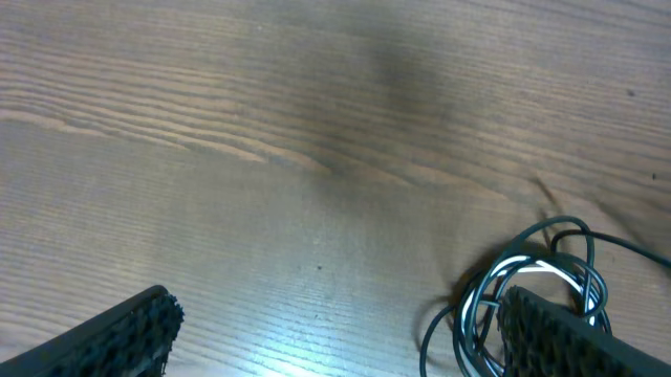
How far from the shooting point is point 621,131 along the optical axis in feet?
1.016

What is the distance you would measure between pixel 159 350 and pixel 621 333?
0.350 metres

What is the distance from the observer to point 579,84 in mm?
318

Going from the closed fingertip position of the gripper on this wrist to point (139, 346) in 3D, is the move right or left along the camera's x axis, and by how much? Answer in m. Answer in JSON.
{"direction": "left", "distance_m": 0.045}

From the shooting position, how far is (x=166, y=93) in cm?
32.6

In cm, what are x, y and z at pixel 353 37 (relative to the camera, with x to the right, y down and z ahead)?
(1.5, -14.8, 33.2)

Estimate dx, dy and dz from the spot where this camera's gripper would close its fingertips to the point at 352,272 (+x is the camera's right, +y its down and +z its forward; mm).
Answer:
(13, 39, 198)

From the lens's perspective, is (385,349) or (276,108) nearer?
(385,349)

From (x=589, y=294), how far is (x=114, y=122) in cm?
44.0

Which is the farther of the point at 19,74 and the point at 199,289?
the point at 19,74

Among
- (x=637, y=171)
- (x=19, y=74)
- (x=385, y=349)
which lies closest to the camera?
(x=385, y=349)

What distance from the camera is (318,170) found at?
0.310 meters

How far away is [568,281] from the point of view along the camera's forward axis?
0.268m

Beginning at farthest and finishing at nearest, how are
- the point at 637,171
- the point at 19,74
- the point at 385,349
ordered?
the point at 19,74, the point at 637,171, the point at 385,349

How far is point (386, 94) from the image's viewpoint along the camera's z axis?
321 mm

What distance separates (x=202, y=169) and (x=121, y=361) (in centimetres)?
25.9

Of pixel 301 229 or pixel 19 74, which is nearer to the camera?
pixel 301 229

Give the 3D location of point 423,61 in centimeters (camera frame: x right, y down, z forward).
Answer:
(8.1, -12.2, 32.6)

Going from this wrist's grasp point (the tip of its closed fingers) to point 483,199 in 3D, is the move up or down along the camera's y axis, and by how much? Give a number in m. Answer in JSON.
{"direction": "up", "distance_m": 0.024}

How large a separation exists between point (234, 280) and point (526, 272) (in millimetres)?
252

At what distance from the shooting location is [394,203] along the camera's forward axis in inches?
11.91

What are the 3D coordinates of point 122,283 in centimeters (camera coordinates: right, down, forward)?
(-19.0, 8.3, 29.6)

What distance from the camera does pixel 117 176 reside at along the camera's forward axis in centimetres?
31.3

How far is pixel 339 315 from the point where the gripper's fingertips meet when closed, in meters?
0.206

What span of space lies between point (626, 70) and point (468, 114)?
0.522 ft

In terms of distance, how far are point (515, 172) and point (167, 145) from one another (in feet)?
1.051

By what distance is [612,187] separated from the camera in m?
0.301
